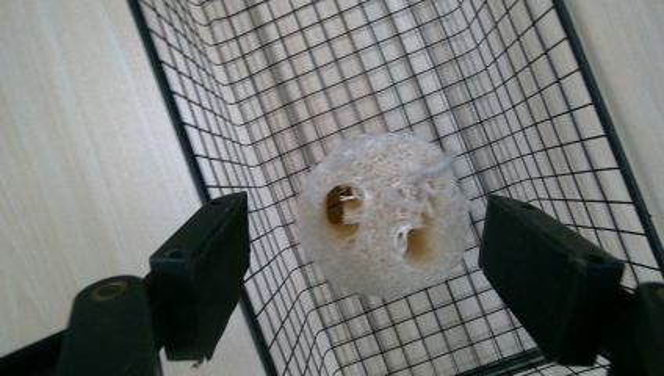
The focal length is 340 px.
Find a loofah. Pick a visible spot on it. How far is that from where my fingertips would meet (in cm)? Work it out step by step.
Where the fingertips would meet: pixel (358, 207), depth ≈ 11.2 cm
Loofah: pixel (384, 213), depth ≈ 11.9 cm
Forward = object depth - fingertip depth = 11.9 - 11.2 = 0.7 cm
Right of the fingertips ≈ 1.0 cm
Down from the fingertips ≈ 0.3 cm
Total distance = √(forward² + right² + down²) = √(0.7² + 1.0² + 0.3²) = 1.3 cm
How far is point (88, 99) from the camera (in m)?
0.214
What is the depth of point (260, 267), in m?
0.207
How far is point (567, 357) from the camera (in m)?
0.068
